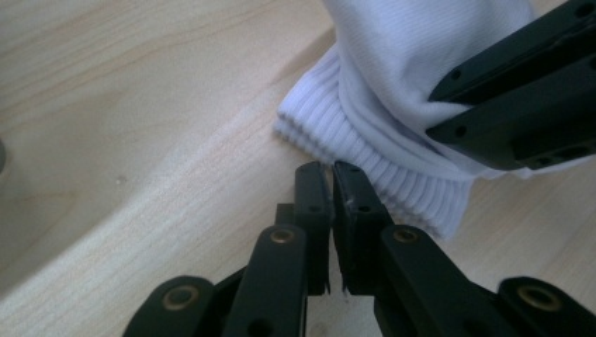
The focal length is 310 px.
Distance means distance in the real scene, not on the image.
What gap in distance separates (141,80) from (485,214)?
14.4 centimetres

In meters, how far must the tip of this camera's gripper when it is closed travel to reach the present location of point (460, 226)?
0.06

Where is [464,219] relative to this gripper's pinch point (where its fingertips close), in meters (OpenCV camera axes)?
(0.058, 0.013, 0.010)

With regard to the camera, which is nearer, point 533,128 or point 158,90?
point 533,128

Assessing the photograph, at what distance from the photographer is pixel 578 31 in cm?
6.1

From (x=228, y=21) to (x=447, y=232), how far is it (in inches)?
4.34

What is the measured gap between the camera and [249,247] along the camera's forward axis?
0.349ft

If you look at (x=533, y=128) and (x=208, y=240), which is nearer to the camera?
(x=533, y=128)

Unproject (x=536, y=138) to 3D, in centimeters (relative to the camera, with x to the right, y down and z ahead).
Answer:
(5.3, -0.7, 6.8)

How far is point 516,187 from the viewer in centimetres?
13.1

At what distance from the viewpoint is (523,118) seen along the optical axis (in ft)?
0.21

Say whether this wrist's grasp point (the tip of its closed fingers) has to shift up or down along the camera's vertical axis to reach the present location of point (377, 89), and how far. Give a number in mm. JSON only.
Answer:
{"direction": "up", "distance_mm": 30}

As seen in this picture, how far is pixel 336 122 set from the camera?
0.09 m

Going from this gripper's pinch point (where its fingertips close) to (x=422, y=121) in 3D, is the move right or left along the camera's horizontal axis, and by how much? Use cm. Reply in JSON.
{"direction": "right", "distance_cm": 2.5}

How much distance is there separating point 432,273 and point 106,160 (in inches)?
4.07

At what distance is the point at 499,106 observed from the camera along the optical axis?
69 mm

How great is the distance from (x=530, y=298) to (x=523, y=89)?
4.5cm

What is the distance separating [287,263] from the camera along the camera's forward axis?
0.167ft

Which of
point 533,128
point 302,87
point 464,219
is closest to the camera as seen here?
point 533,128

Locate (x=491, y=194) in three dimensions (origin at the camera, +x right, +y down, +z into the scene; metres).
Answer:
(0.081, 0.011, 0.128)

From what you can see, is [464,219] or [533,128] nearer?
[533,128]

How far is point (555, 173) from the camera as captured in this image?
136mm

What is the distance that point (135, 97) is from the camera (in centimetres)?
10.7

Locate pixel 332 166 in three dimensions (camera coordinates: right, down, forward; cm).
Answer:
(1.1, -0.1, 10.1)

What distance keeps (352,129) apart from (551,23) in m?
0.05

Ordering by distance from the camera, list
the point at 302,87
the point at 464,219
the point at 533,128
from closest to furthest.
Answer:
the point at 533,128 < the point at 302,87 < the point at 464,219

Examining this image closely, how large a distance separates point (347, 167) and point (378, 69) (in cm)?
2.8
